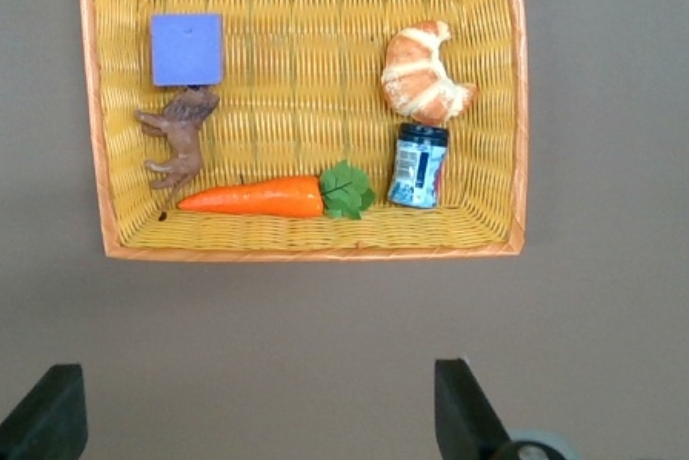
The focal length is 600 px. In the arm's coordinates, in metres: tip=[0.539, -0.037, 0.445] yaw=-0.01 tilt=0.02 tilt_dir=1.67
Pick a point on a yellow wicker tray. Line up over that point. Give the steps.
Yellow wicker tray: pixel (100, 90)
Spot straight below the gripper: (287, 168)
Gap right in the image: about -0.165 m
Gap up in the image: about 0.080 m
Image right, in the arm's axes = (cos(yaw), sin(yaw)) = (cos(-0.01), sin(-0.01)) = (1.000, -0.010)
Image up, in the arm's axes = (-sin(yaw), cos(yaw)) = (0.010, 1.000)
Move = gap right * image right + gap up * image up = -0.165 * (1.000, -0.010) + 0.080 * (0.010, 1.000) = (-0.164, 0.082) m
New position = tip + move = (0.539, -0.037) + (-0.164, 0.082) = (0.375, 0.045) m
Length of the move = sqrt((-0.164)^2 + 0.082^2) = 0.183 m
Already lined up (within 0.02 m)? 0.183 >= 0.02, so no
